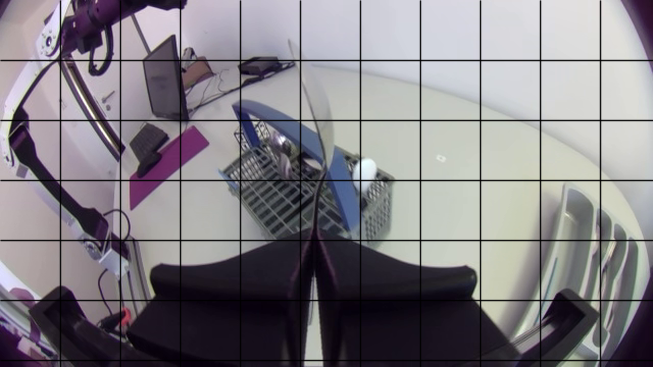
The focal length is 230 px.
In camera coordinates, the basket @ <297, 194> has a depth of 27.6 cm.
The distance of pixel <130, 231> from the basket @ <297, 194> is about 56.7 cm.
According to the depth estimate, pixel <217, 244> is 39.7 cm from the camera.
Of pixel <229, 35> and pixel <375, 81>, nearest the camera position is pixel <375, 81>.
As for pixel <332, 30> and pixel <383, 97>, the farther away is pixel <332, 30>.
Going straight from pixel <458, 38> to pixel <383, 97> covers 28.1 cm.
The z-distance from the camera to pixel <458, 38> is 44.0 cm.
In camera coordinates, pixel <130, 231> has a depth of 48.4 cm.
